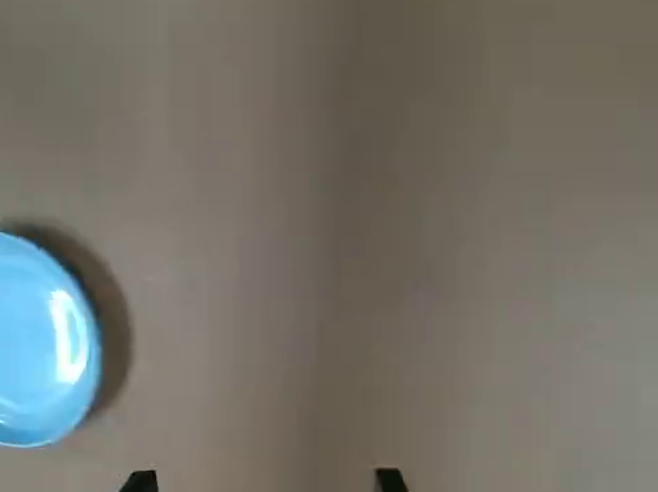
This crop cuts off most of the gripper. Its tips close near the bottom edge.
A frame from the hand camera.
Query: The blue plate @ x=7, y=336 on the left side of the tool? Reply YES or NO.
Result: YES.
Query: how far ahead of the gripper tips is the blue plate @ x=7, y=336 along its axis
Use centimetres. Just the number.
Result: 34.0
